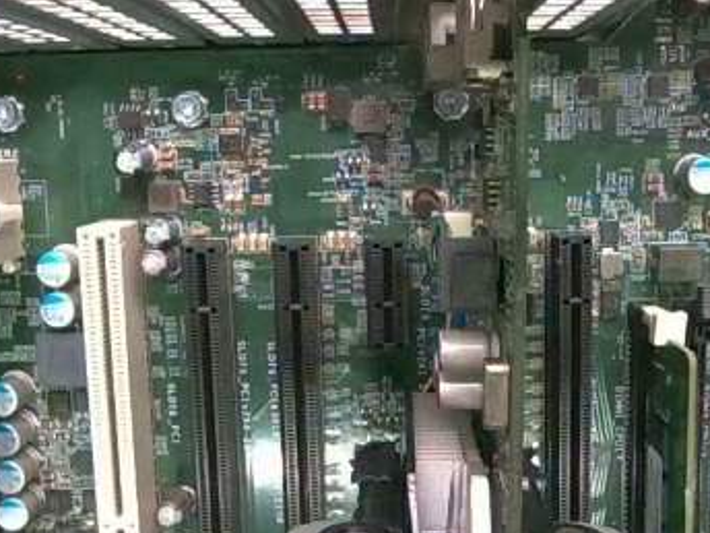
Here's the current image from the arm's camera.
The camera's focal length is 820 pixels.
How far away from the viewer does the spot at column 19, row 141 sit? 18.7 cm.
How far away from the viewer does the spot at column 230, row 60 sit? 18.2 cm.
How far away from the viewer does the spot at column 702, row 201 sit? 18.1 cm.
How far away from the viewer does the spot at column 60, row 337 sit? 18.8 cm.
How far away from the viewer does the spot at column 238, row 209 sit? 18.6 cm.
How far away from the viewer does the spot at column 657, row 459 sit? 17.4 cm.
